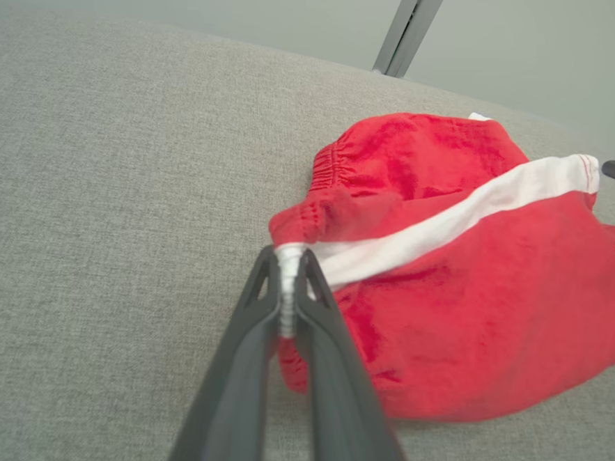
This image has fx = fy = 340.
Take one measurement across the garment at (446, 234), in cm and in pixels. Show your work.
True span ≈ 18.4 cm
Endpoints: (387, 115), (530, 405)
Apparent span = √((530 - 387)² + (405 - 115)²) = 323 px
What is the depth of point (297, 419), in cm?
14.6
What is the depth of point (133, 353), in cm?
14.5
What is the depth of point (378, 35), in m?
0.67
